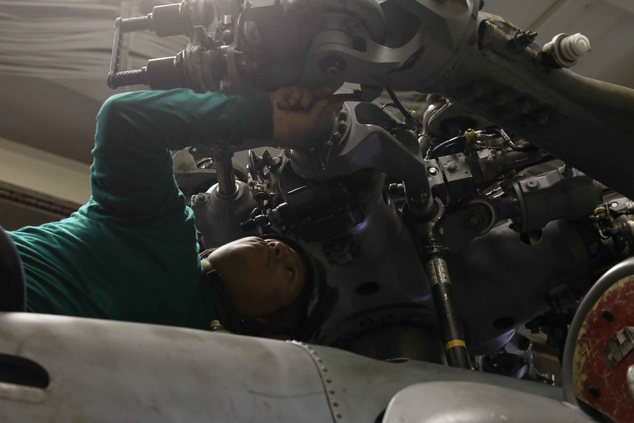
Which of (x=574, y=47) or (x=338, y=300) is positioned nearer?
(x=574, y=47)

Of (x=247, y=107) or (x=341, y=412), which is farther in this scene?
(x=247, y=107)

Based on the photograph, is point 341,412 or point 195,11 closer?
point 341,412

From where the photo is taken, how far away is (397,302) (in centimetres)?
191

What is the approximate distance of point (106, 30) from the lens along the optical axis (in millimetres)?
2765

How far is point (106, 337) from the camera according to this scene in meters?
0.99

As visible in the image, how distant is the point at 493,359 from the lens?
7.64 ft

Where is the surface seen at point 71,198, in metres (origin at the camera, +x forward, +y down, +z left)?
(3.40, -0.06, 1.15)

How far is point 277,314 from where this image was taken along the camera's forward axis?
76.0 inches

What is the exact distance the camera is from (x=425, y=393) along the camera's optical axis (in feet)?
3.62

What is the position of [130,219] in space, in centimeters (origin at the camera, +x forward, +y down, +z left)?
(156, 2, 40)

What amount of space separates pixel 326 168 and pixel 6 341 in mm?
903

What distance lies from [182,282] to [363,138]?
20.6 inches

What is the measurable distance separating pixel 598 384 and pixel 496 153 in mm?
929

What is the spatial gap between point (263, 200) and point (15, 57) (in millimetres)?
1481

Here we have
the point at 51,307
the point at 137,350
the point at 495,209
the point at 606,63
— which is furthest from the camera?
the point at 606,63

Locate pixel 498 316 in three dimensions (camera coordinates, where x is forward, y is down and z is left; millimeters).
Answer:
(1957, 281, -486)

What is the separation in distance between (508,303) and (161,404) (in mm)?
1221

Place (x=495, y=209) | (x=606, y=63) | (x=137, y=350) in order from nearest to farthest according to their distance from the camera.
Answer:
(x=137, y=350) → (x=495, y=209) → (x=606, y=63)

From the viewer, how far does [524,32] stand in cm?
149

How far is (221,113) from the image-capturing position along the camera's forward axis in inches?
56.2

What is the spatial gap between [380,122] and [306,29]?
49 cm

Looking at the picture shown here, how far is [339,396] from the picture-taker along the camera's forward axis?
44.7 inches
